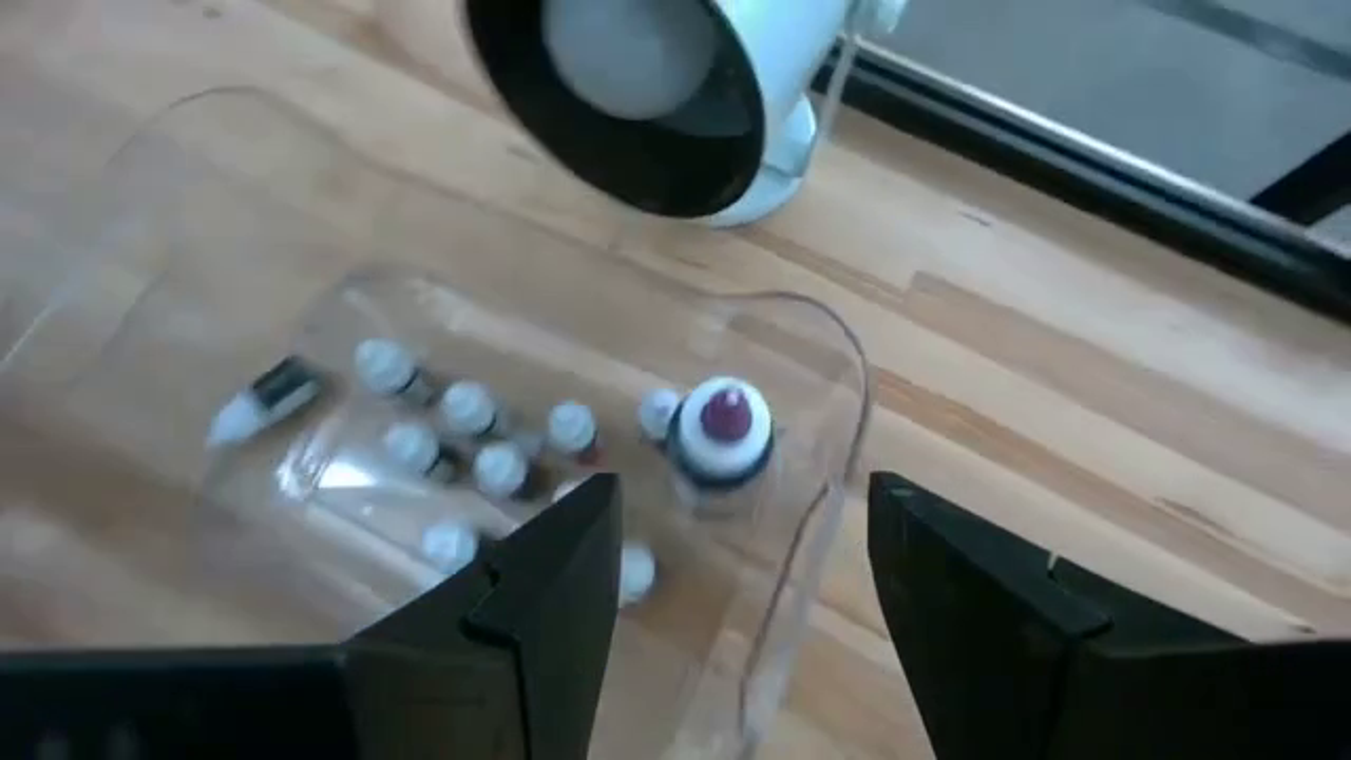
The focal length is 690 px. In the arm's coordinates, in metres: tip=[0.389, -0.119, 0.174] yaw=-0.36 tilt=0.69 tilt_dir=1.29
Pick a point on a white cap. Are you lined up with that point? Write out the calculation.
White cap: at (467, 402)
Spot straight below the gripper: (743, 572)
Offset right in the image ≈ -0.105 m
Offset up in the image ≈ 0.060 m
Image right, in the arm's axes = (cos(yaw), sin(yaw)) = (cos(-0.36), sin(-0.36)) = (0.936, -0.352)
Image up, in the arm's axes = (-sin(yaw), cos(yaw)) = (0.352, 0.936)
Move = offset right · image right + offset up · image up = -0.105 · (0.936, -0.352) + 0.060 · (0.352, 0.936) = (-0.077, 0.093) m
Target = tip + move = (0.389, -0.119) + (-0.077, 0.093) = (0.312, -0.026) m
Distance to move = √((-0.077)² + 0.093²) = 0.121 m
Lined up (within 0.02 m)? 0.121 ≥ 0.02, so no
